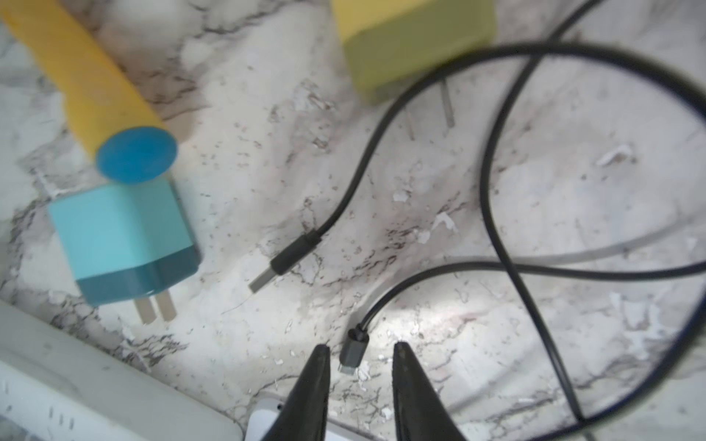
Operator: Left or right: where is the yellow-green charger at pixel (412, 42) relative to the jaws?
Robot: Right.
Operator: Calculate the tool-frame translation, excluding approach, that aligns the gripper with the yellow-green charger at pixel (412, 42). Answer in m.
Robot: Right: 0.015 m, up: 0.098 m.
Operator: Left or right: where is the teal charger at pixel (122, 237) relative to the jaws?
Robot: Left.
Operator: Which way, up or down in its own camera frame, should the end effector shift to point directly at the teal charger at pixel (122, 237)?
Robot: Up.
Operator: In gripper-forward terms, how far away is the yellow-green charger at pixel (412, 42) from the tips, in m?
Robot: 0.019 m.
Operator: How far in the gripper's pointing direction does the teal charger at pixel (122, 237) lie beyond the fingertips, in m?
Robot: 0.020 m.
